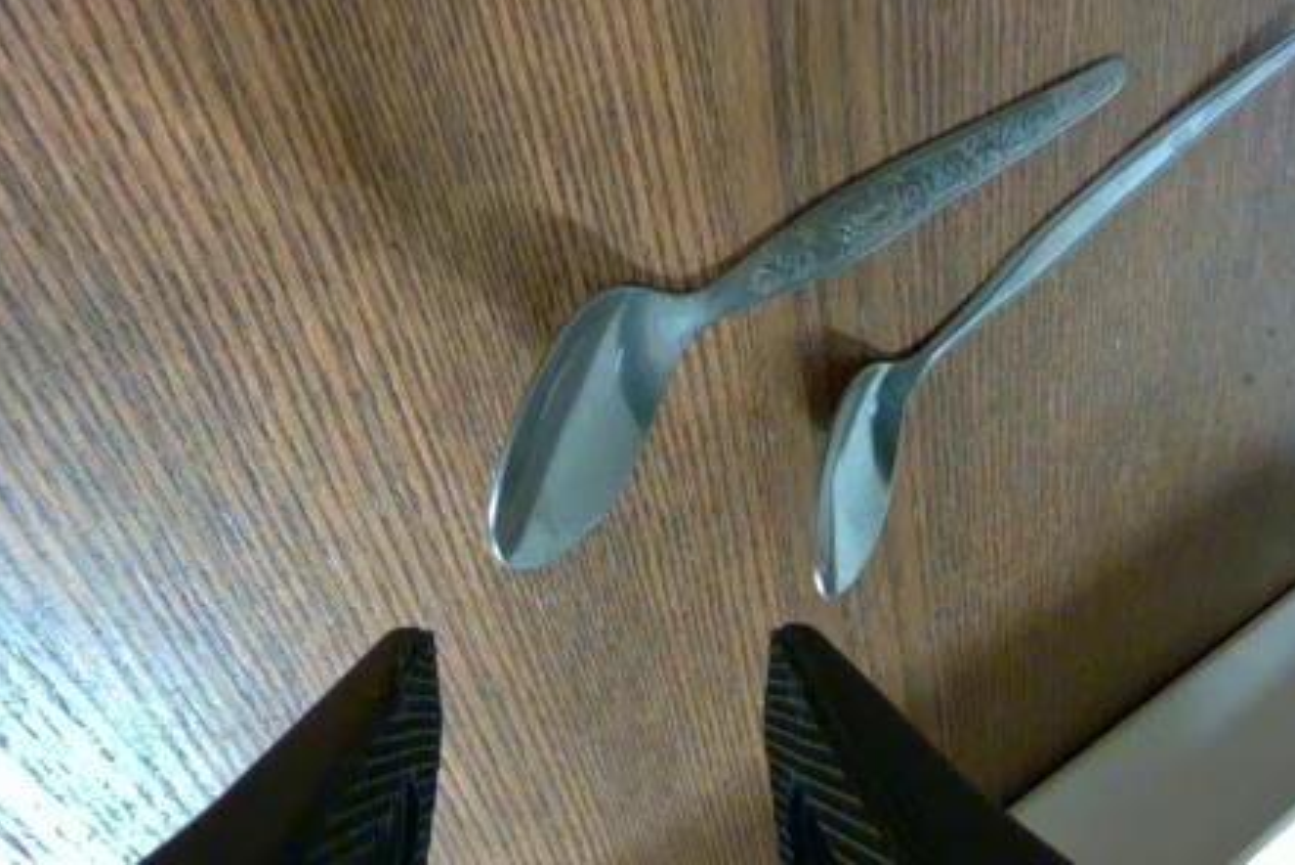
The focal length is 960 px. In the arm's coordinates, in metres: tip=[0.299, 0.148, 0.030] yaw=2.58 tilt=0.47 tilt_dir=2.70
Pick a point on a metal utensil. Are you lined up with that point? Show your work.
Metal utensil: pixel (871, 420)
Going straight down, the gripper lands at: (499, 532)
Offset right in the picture ≈ 0.067 m
Offset up in the picture ≈ -0.003 m
Picture right, in the arm's axes = (cos(yaw), sin(yaw)) = (cos(2.58), sin(2.58)) = (-0.846, 0.533)
Picture up, in the arm's axes = (-sin(yaw), cos(yaw)) = (-0.533, -0.846)
Move = offset right × picture right + offset up × picture up = 0.067 × (-0.846, 0.533) + (-0.003) × (-0.533, -0.846) = (-0.055, 0.038) m
Target = tip + move = (0.299, 0.148) + (-0.055, 0.038) = (0.244, 0.186) m
Distance to move = √((-0.055)² + 0.038²) = 0.067 m
Lined up (within 0.02 m)? 0.067 ≥ 0.02, so no
